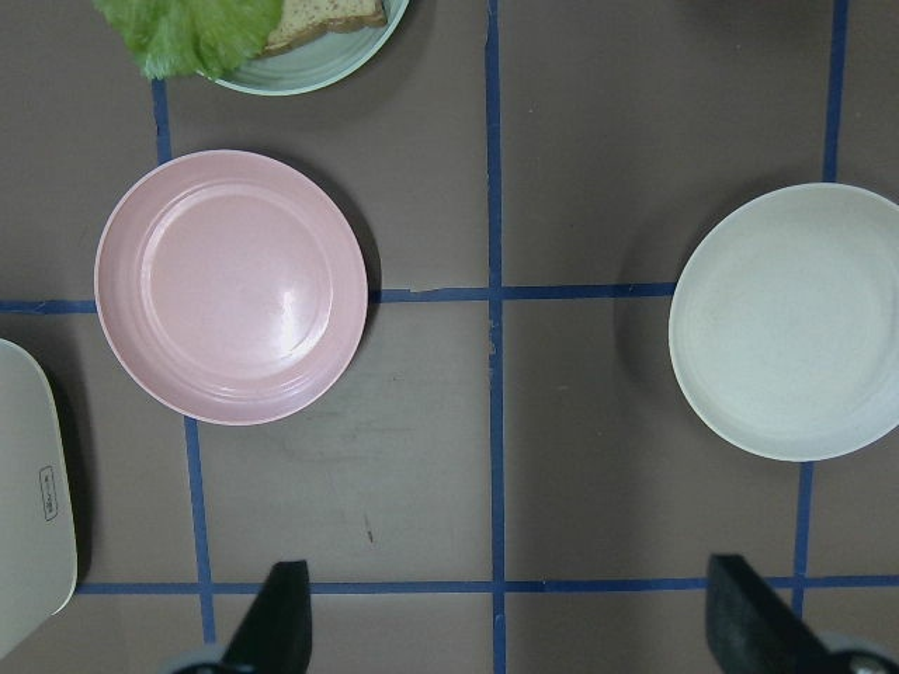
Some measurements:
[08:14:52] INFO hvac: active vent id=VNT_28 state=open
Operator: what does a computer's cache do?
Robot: it keeps frequently used data close at hand so it can be reached faster.
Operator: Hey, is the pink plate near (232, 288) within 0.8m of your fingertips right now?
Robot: Yep
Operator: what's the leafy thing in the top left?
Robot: a piece of lettuce
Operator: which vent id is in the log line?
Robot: VNT_28
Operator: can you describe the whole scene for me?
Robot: a gripper's two dark fingers reach in over a grey-brown surface marked into a grid with blue tape. a pink plate sits on the left and a white, shallow dish is on the right, with a pale green plate holding bread and lettuce at the top. part of a pale, rounded board-like object pokes in at the left edge.
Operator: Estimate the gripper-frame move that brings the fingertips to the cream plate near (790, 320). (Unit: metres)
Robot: Right by 0.232m, then up by 0.035m, then forward by 0.326m
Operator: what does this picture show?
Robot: it's a top-down view of a few plates, some bread and lettuce on a surface gridded with blue tape, with gripper fingers at the bottom.
